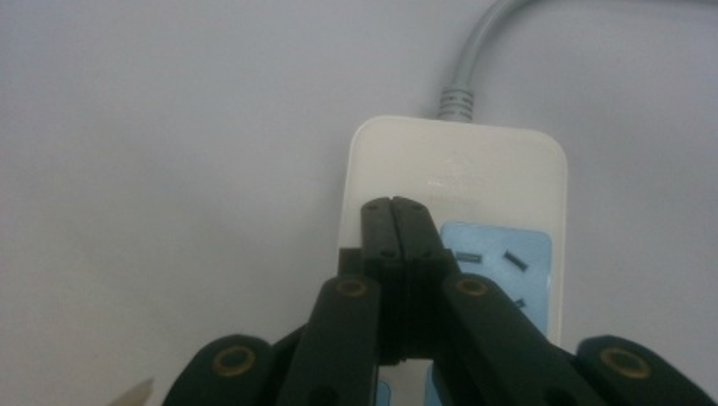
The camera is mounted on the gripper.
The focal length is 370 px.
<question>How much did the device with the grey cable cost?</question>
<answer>The photo can't tell us what it cost.</answer>
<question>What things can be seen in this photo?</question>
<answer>A dark gripper, a white device with light blue panels, a grey cable and a pale surface are in view.</answer>
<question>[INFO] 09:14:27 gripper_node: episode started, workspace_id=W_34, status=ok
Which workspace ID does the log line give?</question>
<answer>The log line gives the workspace ID as W_34.</answer>
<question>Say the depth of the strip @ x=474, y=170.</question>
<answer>11.9 centimeters</answer>
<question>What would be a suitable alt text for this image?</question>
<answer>A dark robot gripper hovers over a white device with a grey cable on a pale surface.</answer>
